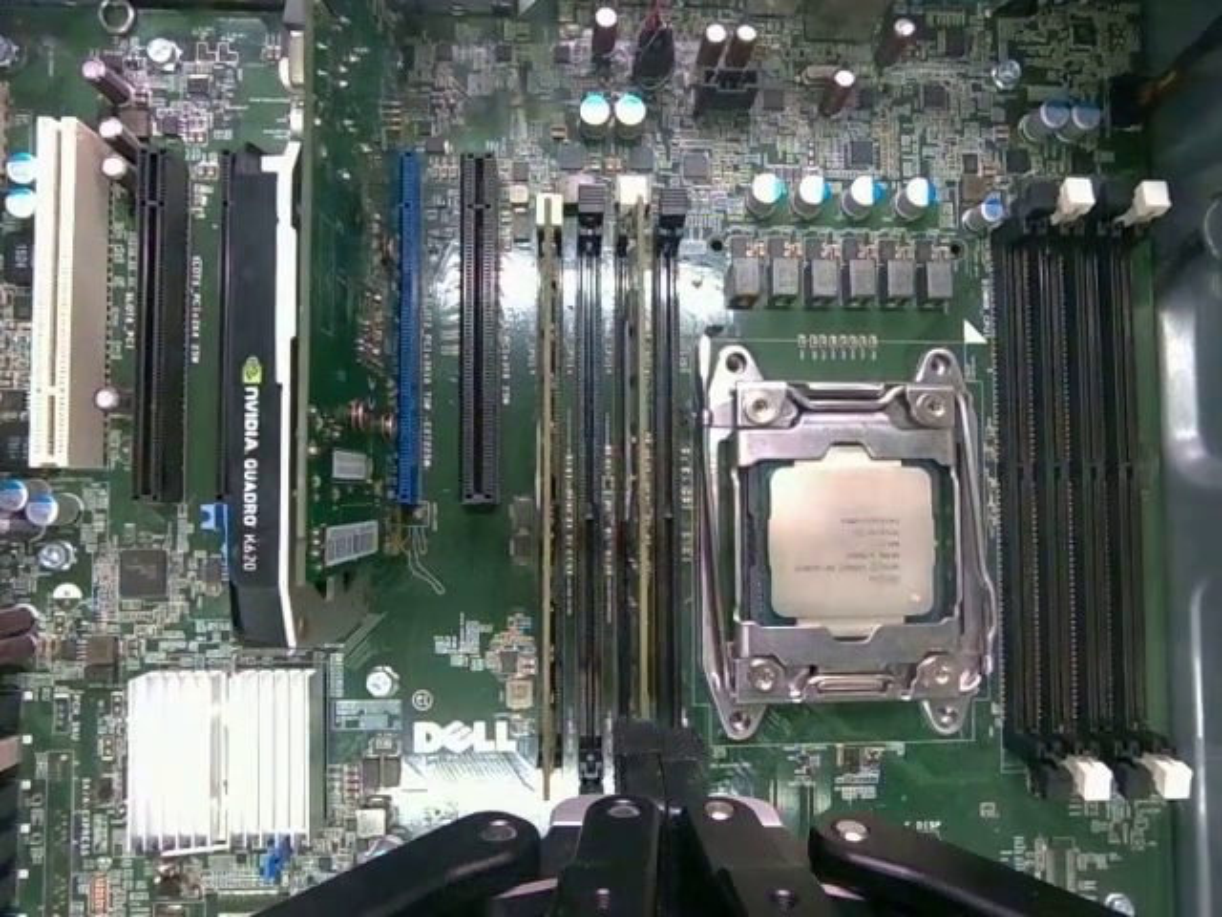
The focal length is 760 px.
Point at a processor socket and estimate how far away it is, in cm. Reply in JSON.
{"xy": [850, 533], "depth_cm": 19.5}
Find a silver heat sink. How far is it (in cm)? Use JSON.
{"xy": [216, 755], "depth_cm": 18.3}
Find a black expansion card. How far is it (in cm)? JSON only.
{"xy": [256, 383], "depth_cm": 12.8}
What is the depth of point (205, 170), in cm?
19.8
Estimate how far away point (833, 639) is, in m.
0.19
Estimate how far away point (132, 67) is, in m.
0.20
